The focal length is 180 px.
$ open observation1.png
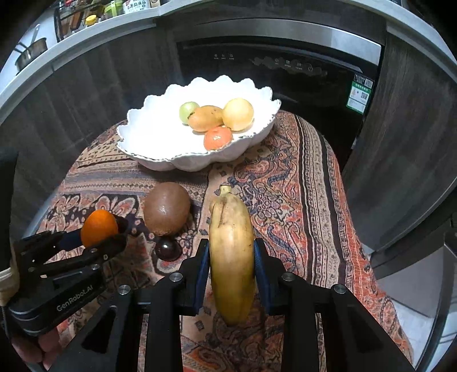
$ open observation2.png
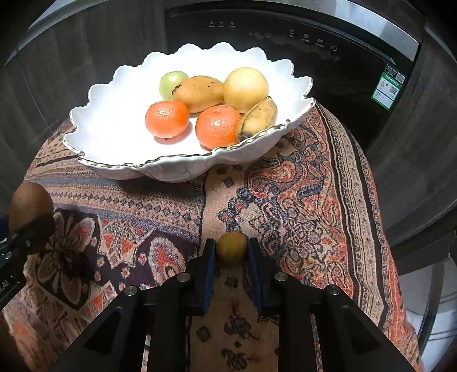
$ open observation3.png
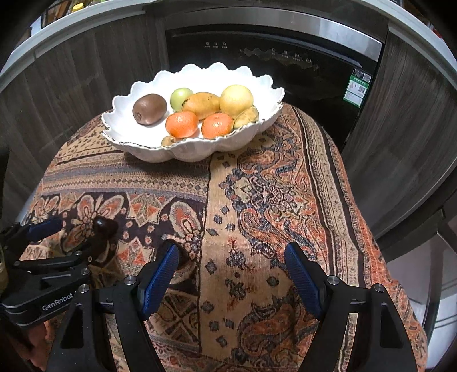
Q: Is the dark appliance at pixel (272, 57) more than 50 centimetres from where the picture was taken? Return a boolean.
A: false
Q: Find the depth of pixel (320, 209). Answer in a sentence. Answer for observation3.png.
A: The z-distance from the camera to pixel (320, 209) is 18.6 centimetres.
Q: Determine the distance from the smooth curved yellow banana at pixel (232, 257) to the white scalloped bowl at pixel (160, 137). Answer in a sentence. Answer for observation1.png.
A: A string stretched from the smooth curved yellow banana at pixel (232, 257) to the white scalloped bowl at pixel (160, 137) would measure 29.6 centimetres.
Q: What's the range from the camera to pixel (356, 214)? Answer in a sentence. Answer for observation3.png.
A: Relative to the camera, pixel (356, 214) sits at a depth of 18.2 centimetres.
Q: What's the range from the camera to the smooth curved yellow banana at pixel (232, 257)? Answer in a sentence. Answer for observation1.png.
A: The smooth curved yellow banana at pixel (232, 257) lies at roughly 10.0 centimetres from the camera.
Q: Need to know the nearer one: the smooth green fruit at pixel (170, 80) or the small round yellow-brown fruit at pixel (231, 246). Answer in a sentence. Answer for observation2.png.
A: Looking at the smooth green fruit at pixel (170, 80) and the small round yellow-brown fruit at pixel (231, 246), what sits nearer the lens is the small round yellow-brown fruit.
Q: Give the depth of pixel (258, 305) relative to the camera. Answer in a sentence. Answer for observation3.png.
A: By my estimate, pixel (258, 305) is 13.2 centimetres from the camera.
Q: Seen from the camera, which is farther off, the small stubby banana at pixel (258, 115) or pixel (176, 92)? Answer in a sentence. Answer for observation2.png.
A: As for the small stubby banana at pixel (258, 115) and pixel (176, 92), the farther away is pixel (176, 92).
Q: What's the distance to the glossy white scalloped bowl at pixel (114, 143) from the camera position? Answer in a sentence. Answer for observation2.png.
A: The distance from the camera to the glossy white scalloped bowl at pixel (114, 143) is 16.8 centimetres.
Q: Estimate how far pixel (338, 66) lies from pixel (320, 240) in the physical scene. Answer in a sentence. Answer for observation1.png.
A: Measured point to point, pixel (320, 240) and pixel (338, 66) are 34.8 centimetres apart.
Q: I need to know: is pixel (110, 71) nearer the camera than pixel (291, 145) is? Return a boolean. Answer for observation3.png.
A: false
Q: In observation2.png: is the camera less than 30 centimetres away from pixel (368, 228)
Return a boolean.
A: true
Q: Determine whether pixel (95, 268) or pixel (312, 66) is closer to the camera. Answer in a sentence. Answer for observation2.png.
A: Of pixel (95, 268) and pixel (312, 66), the camera is closer to pixel (95, 268).
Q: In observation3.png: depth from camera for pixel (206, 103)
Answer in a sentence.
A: Relative to the camera, pixel (206, 103) sits at a depth of 25.1 centimetres.
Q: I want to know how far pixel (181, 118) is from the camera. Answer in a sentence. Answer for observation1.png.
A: Pixel (181, 118) has a depth from the camera of 31.9 centimetres.
